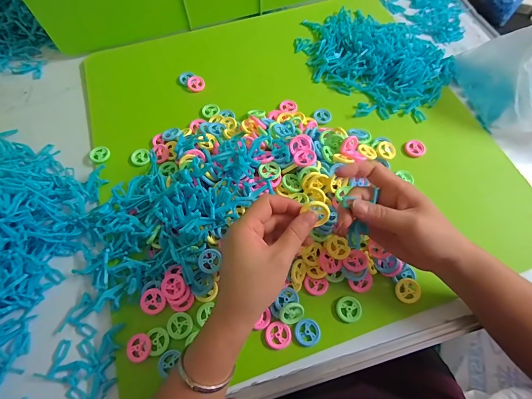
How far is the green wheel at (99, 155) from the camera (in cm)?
46.7
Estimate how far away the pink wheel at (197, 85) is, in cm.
52.8
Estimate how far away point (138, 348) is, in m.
0.34
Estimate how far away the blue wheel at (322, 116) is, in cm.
49.6
